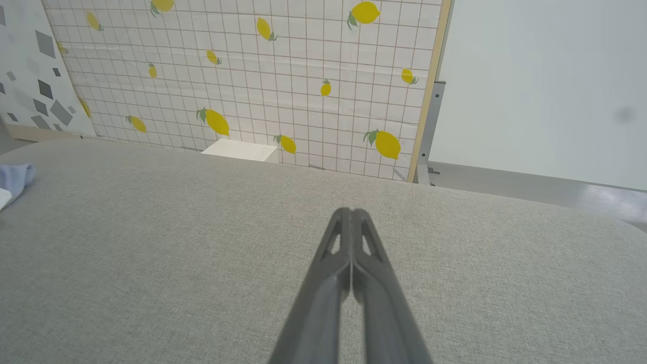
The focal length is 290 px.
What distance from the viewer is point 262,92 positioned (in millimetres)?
939

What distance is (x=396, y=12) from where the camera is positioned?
73.4 cm

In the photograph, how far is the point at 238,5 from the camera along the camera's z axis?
2.692ft

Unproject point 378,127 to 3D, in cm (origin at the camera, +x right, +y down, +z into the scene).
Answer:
(17.4, -16.8, 89.7)

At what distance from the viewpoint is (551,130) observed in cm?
93.1

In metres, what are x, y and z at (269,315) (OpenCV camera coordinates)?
(-0.043, 0.110, 0.239)

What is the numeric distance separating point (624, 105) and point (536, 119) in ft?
0.83

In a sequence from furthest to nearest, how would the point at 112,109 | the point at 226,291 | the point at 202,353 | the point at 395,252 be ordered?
the point at 112,109 > the point at 395,252 > the point at 226,291 > the point at 202,353

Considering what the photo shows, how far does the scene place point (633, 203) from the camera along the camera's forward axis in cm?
97.6

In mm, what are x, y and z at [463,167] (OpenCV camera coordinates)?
(533, -54, 1080)

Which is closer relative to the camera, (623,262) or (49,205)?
(623,262)

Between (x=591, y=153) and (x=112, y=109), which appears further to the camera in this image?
(x=112, y=109)

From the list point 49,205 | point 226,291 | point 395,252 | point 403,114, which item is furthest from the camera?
point 403,114

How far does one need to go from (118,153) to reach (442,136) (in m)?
0.95

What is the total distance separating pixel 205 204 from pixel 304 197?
0.401ft

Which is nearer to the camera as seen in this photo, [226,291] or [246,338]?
[246,338]

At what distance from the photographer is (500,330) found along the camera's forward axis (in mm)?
226

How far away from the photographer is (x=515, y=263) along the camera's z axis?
291 millimetres

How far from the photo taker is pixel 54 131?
1268mm

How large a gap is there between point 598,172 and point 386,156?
77.2 cm

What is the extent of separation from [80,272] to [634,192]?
4.998 feet

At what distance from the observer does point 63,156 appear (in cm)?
48.7

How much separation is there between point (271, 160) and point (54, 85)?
0.91m
